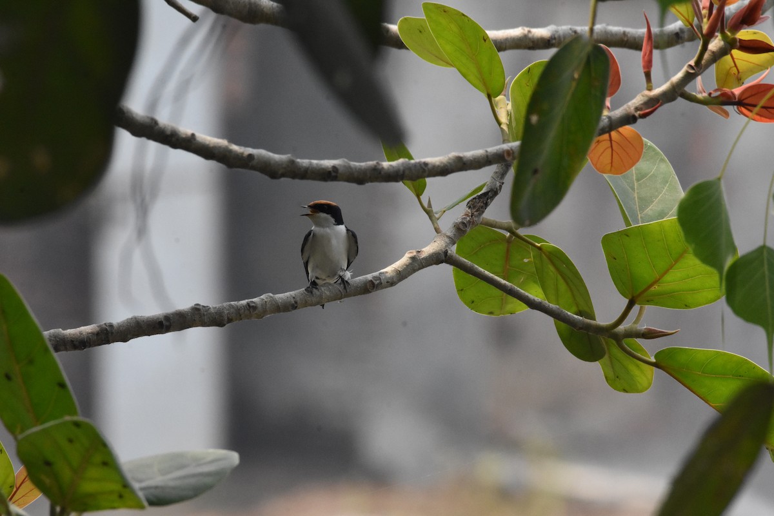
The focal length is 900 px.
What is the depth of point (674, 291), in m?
1.25
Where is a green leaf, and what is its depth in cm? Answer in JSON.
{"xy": [558, 128], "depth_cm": 77.0}
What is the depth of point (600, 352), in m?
1.35
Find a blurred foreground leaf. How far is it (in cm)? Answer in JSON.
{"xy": [179, 474], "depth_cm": 83.9}
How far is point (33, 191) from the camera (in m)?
0.63
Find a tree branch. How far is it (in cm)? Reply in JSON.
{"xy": [384, 168], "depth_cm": 96.0}
